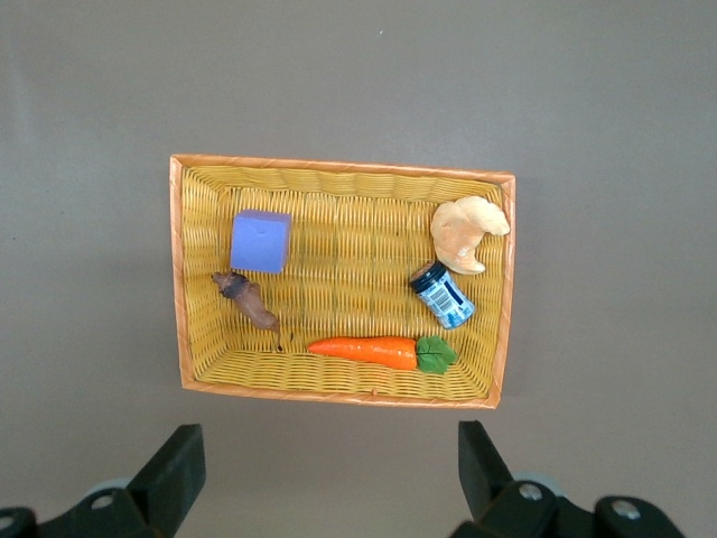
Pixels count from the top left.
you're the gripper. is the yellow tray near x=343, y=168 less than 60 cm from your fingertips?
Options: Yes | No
Yes
